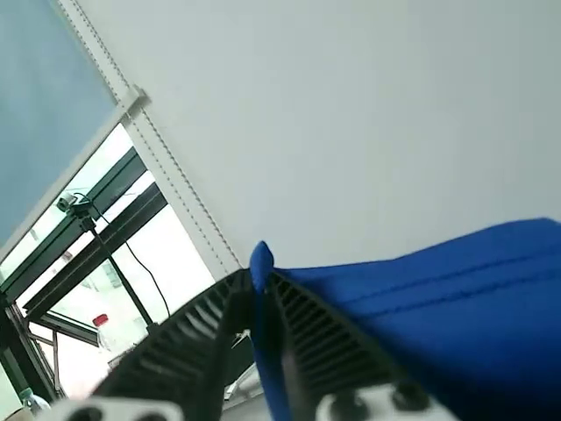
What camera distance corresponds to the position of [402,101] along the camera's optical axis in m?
0.50

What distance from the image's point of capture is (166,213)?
92.4 cm

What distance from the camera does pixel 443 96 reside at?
1.553ft

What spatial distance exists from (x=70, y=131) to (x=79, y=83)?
0.11 meters

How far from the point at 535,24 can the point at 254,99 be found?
1.181ft

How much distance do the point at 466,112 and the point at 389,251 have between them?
19.5 centimetres

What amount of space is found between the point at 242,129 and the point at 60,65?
50.2 cm

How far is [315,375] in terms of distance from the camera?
85 millimetres

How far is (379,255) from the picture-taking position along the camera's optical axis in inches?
21.23

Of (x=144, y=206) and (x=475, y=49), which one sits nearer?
(x=475, y=49)

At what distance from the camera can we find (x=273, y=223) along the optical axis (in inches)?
24.30

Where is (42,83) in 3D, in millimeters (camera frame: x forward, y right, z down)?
(887, -529, -285)

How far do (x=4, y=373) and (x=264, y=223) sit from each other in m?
1.09

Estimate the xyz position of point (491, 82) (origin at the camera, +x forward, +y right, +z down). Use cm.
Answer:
(44.7, 23.9, -14.5)

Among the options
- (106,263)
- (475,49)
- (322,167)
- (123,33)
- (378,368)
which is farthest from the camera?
(106,263)

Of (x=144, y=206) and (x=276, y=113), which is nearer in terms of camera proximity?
(x=276, y=113)

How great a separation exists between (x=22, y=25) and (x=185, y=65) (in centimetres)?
51.8

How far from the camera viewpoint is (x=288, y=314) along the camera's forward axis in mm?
108

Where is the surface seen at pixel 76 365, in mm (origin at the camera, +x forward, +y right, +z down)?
(1196, -609, 464)

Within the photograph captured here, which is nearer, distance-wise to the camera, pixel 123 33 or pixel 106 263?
pixel 123 33

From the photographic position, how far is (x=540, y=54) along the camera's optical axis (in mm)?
421

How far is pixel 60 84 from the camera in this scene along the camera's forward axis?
0.86m

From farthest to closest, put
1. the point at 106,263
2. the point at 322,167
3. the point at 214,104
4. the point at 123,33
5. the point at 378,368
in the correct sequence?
1. the point at 106,263
2. the point at 123,33
3. the point at 214,104
4. the point at 322,167
5. the point at 378,368
